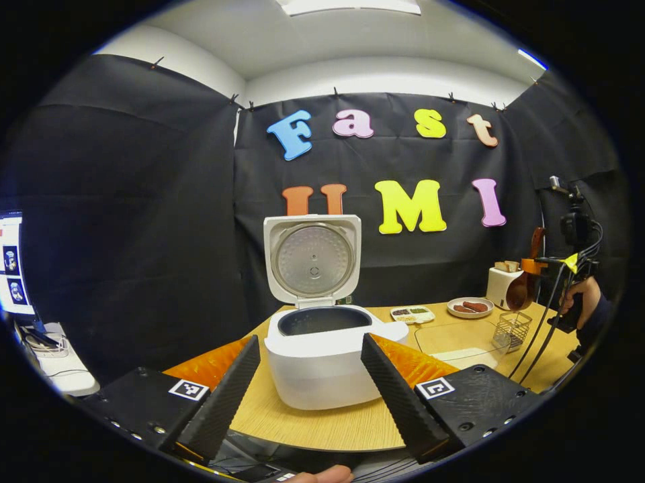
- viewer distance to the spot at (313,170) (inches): 40
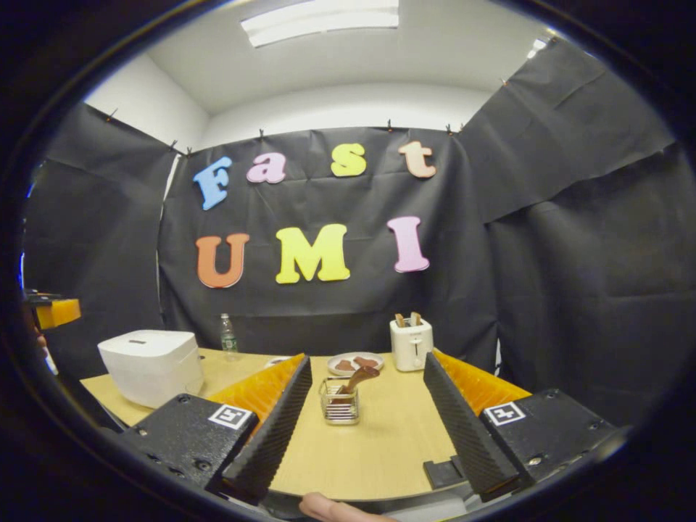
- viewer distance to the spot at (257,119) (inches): 54
